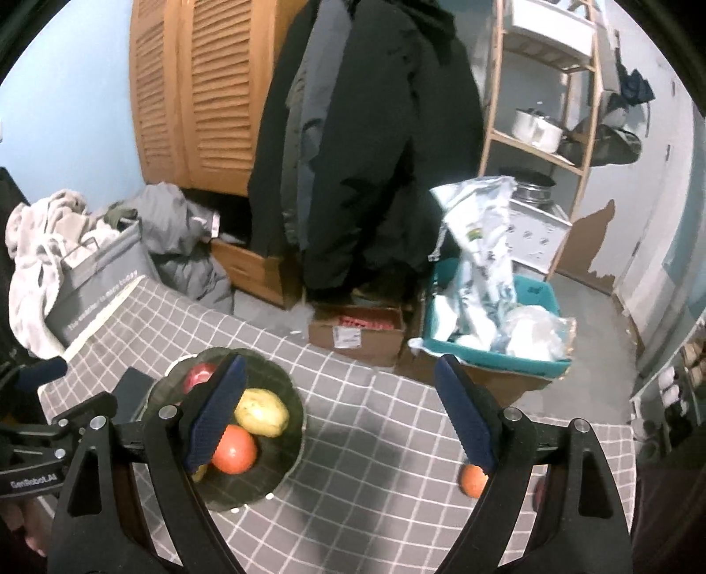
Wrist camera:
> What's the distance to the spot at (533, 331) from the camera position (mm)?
The camera is 477 mm from the spot at (533, 331).
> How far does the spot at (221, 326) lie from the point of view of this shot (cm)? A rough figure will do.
Depth: 45 cm.
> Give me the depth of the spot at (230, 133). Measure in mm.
The depth is 631 mm.
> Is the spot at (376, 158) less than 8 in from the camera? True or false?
false
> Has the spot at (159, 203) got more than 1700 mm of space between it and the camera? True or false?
false
